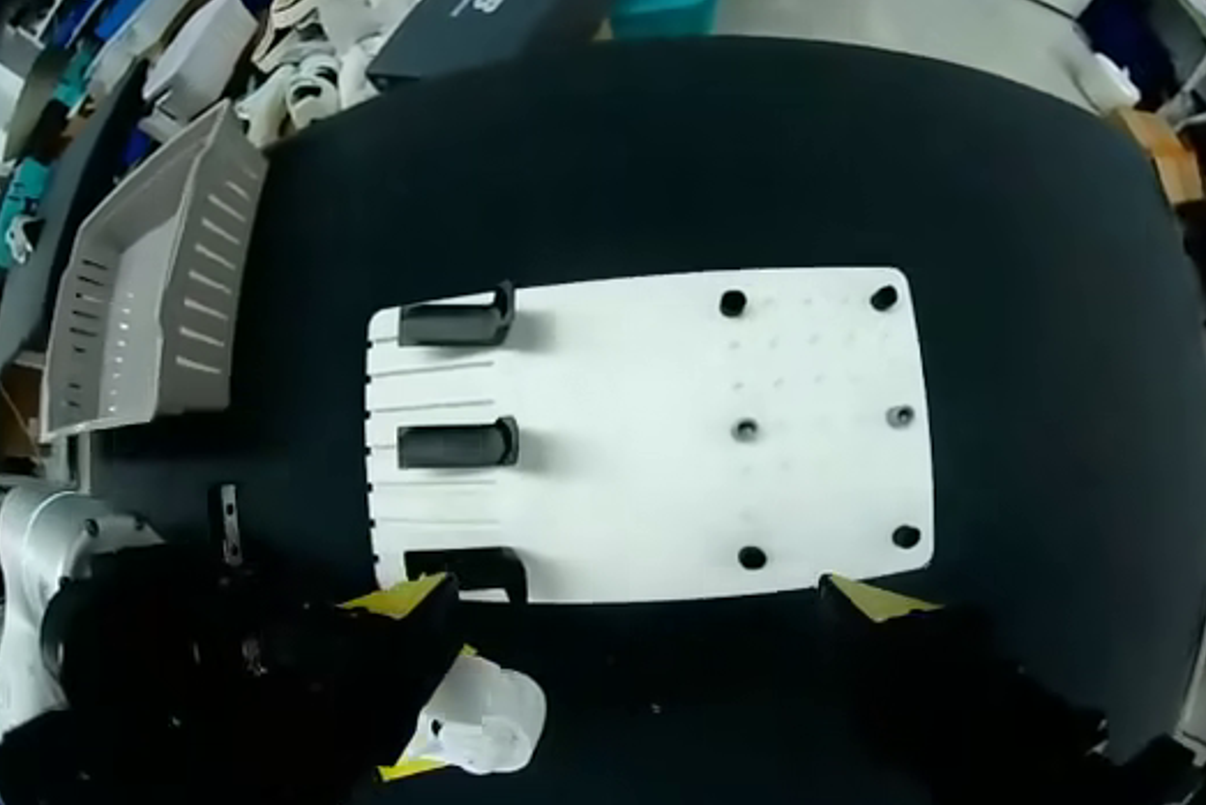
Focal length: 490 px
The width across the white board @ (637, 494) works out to 16 centimeters.
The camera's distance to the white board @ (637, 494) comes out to 23 centimeters.
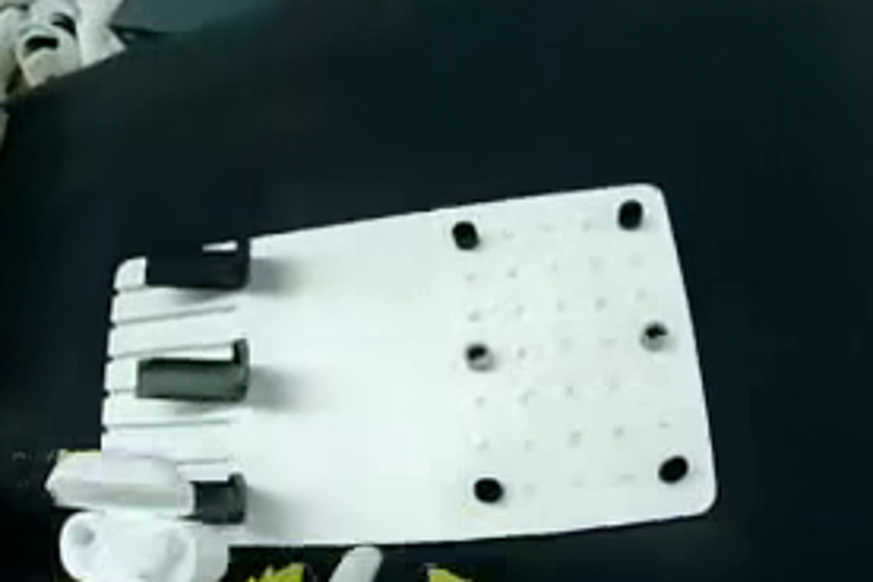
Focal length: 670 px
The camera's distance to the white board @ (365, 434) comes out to 30 centimeters.
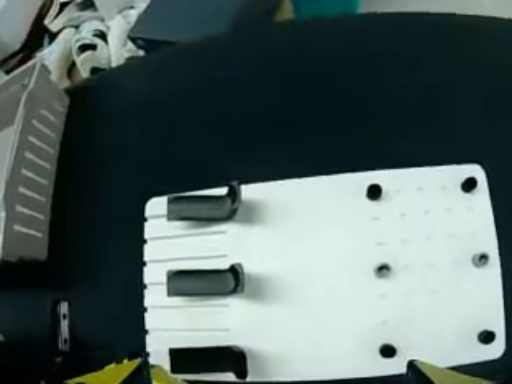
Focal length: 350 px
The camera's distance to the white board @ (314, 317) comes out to 26 centimeters.
